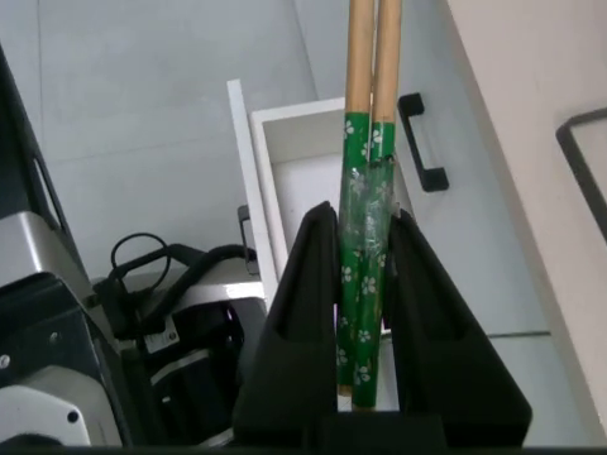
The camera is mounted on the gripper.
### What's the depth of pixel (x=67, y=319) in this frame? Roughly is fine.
Roughly 30 cm from the viewpoint.

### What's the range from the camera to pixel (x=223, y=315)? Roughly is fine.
It's about 74 cm away.

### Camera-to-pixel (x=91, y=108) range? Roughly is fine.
Pixel (x=91, y=108) sits about 108 cm away.

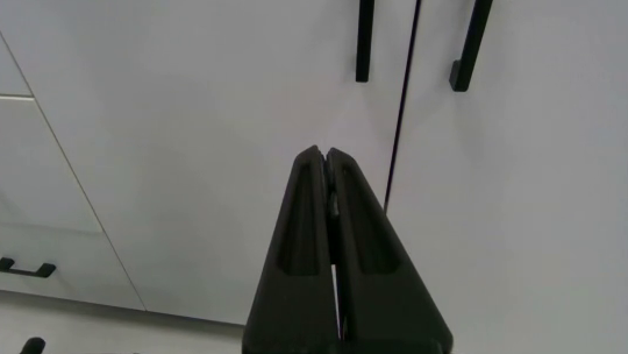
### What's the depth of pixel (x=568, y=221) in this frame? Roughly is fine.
Roughly 41 cm from the viewpoint.

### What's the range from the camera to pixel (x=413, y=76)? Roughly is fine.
It's about 32 cm away.

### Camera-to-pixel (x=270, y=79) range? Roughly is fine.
Pixel (x=270, y=79) sits about 34 cm away.

